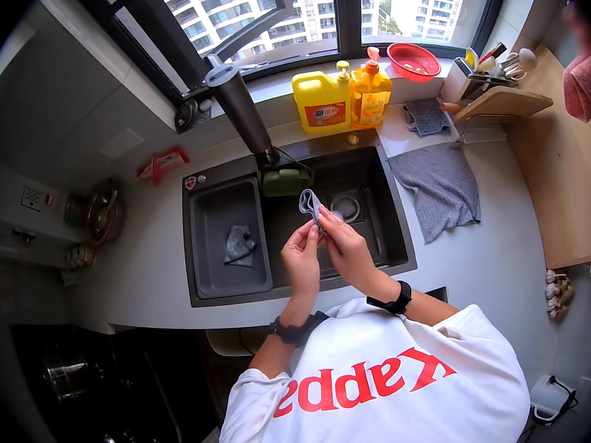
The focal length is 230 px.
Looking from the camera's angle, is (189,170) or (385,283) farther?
(189,170)

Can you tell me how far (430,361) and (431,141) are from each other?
2.144 feet

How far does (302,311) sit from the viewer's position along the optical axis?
0.333 m

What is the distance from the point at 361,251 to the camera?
32.9 cm

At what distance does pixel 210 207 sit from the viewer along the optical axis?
0.852 metres

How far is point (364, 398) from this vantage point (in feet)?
0.610

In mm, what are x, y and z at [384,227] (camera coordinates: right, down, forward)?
(300, 18, 727)

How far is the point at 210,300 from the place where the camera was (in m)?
0.630

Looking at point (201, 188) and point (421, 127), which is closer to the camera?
point (421, 127)

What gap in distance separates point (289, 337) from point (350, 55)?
0.763 m

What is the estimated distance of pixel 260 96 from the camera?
0.635 meters

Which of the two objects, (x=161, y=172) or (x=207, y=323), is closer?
(x=161, y=172)

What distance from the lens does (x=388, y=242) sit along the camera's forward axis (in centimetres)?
72.0

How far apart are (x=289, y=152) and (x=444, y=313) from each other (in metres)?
0.615

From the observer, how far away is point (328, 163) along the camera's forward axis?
713mm

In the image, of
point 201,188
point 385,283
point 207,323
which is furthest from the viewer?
point 207,323

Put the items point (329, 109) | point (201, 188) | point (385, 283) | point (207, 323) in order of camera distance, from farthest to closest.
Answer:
point (207, 323) → point (201, 188) → point (329, 109) → point (385, 283)

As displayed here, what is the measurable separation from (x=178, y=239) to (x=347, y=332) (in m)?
0.749

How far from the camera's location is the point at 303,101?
0.529 meters

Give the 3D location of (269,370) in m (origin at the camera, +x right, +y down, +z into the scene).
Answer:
(-0.045, 0.256, 0.329)

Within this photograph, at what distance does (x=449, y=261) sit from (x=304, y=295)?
45.2 cm

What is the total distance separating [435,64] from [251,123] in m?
0.658

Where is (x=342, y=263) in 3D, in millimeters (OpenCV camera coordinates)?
(72, 64, 343)
